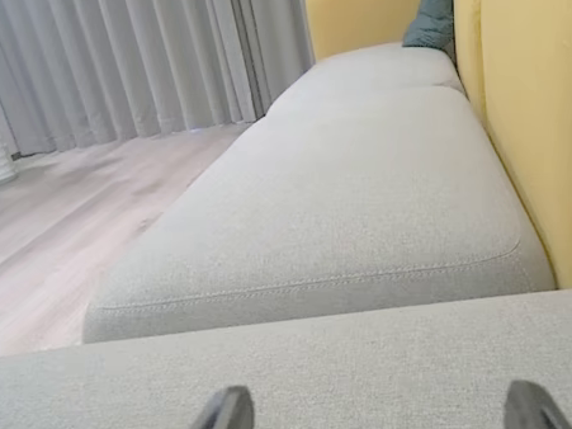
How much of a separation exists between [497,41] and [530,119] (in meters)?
0.438

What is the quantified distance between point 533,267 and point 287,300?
10.90 inches

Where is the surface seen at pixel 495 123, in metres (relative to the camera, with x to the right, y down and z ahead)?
(0.404, -0.175, 1.226)

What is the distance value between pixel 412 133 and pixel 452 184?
30.6cm

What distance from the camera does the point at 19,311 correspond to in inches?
69.37

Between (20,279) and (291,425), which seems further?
(20,279)

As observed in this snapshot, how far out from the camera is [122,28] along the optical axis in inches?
159.25

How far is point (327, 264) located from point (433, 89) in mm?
1017

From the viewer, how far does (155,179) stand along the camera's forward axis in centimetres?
299.2

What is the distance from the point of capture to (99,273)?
1.933 metres

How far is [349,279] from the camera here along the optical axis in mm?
682

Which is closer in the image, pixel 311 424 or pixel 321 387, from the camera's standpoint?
pixel 311 424

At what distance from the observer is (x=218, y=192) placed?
1002 millimetres

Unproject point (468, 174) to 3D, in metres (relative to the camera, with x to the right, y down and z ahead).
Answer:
(0.258, -0.058, 0.892)

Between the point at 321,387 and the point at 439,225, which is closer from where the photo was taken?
the point at 321,387

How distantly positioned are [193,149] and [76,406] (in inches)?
121.23

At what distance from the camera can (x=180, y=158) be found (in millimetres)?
3347

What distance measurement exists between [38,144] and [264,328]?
4.153 meters

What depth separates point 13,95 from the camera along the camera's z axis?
4281 millimetres

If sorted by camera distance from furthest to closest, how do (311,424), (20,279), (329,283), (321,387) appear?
1. (20,279)
2. (329,283)
3. (321,387)
4. (311,424)

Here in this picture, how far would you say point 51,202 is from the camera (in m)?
2.995

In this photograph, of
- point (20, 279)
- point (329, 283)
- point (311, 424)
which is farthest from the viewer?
point (20, 279)

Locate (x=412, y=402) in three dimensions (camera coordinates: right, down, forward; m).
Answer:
(0.075, 0.111, 0.355)
